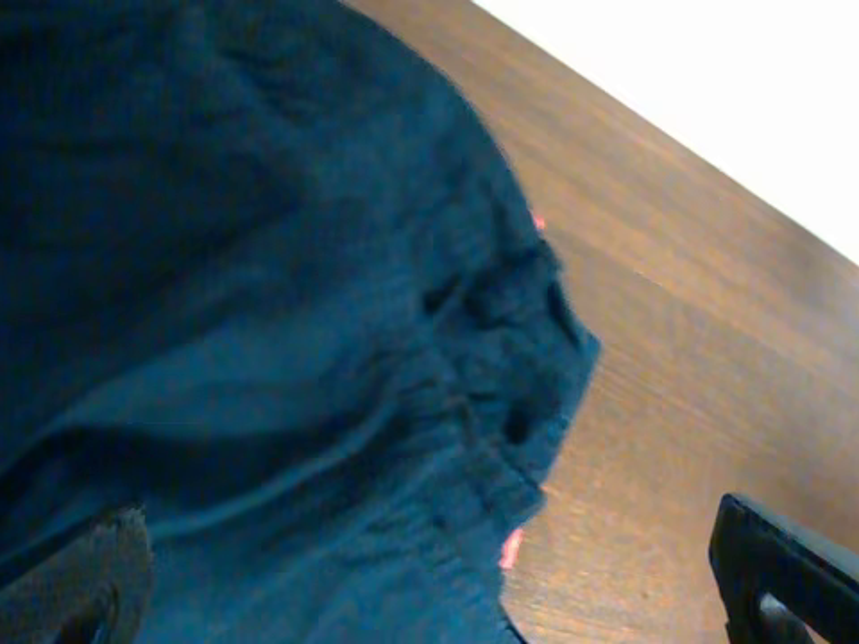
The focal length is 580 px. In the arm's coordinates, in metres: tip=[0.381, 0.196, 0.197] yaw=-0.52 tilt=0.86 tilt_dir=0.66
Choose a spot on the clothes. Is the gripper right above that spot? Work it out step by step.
Clothes: at (183, 322)
Where the gripper would land: (309, 521)
Offset right in the picture ≈ -0.042 m
Offset up in the picture ≈ 0.052 m
Picture right, in the arm's axes = (cos(yaw), sin(yaw)) = (cos(-0.52), sin(-0.52)) = (0.868, -0.497)
Picture up, in the arm's axes = (-sin(yaw), cos(yaw)) = (0.497, 0.868)
Move = offset right * picture right + offset up * picture up = -0.042 * (0.868, -0.497) + 0.052 * (0.497, 0.868) = (-0.011, 0.066) m
Target = tip + move = (0.381, 0.196) + (-0.011, 0.066) = (0.370, 0.262) m
Distance to move = sqrt((-0.011)^2 + 0.066^2) = 0.067 m
Lined up (within 0.02 m)? 0.067 >= 0.02, so no
